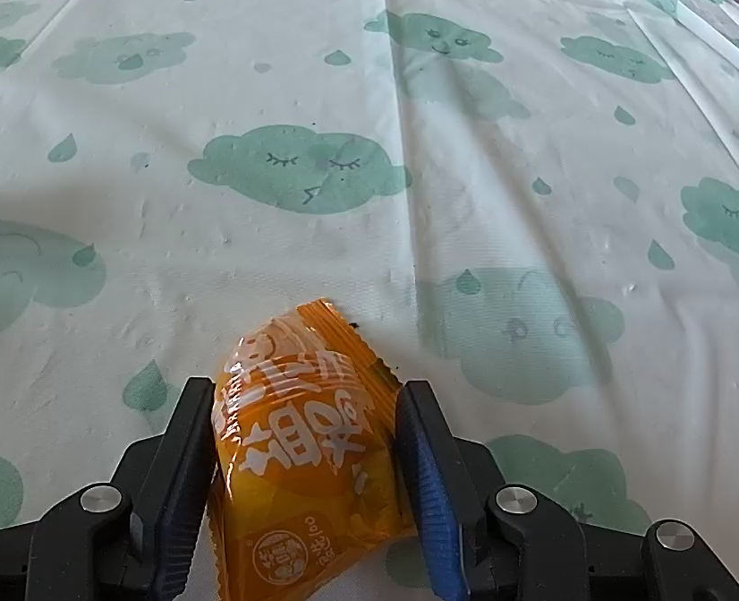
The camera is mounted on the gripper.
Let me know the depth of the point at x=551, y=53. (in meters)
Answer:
0.252 m, roughly.
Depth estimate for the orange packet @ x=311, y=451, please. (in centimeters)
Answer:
Maybe 9.6 cm.
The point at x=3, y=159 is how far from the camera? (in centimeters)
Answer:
16.8 cm.
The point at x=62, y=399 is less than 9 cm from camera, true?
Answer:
no
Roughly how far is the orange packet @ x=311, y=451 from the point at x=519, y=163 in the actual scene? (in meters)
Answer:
About 0.141 m.
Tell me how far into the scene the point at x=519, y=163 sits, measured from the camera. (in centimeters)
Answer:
Somewhere near 19.5 cm.
